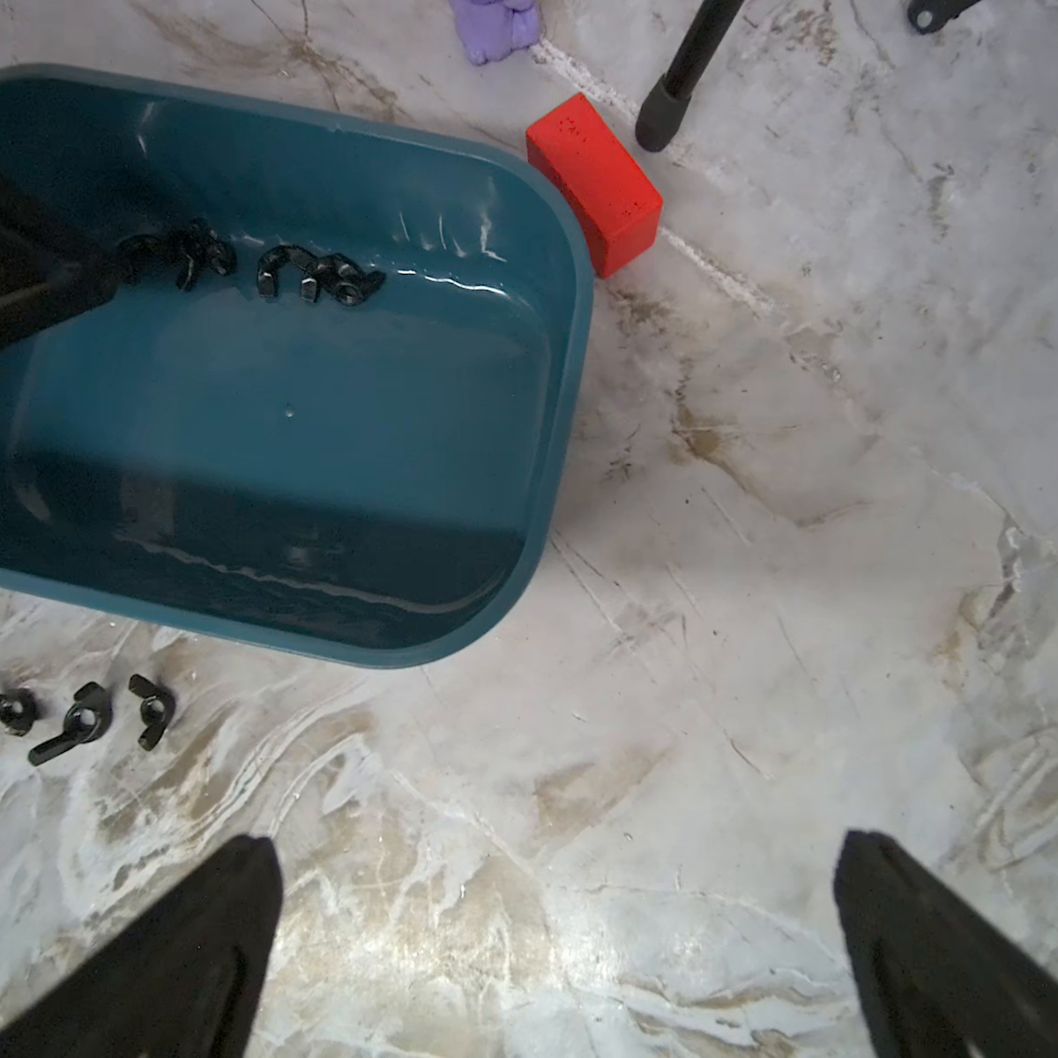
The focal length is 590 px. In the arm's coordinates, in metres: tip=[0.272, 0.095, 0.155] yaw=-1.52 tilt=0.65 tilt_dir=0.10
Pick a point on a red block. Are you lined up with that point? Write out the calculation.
Red block: at (577, 152)
Spot straight below the gripper: (577, 734)
Error right in the image ≈ 0.000 m
Error up in the image ≈ 0.213 m
Image right, in the arm's axes = (cos(yaw), sin(yaw)) = (cos(-1.52), sin(-1.52)) = (0.051, -0.999)
Image up, in the arm's axes = (-sin(yaw), cos(yaw)) = (0.999, 0.051)
Move = error right × image right + error up × image up = 0.000 × (0.051, -0.999) + 0.213 × (0.999, 0.051) = (0.213, 0.011) m
Target = tip + move = (0.272, 0.095) + (0.213, 0.011) = (0.485, 0.106) m
Distance to move = √(0.213² + 0.011²) = 0.213 m
Lined up (within 0.02 m)? 0.213 ≥ 0.02, so no
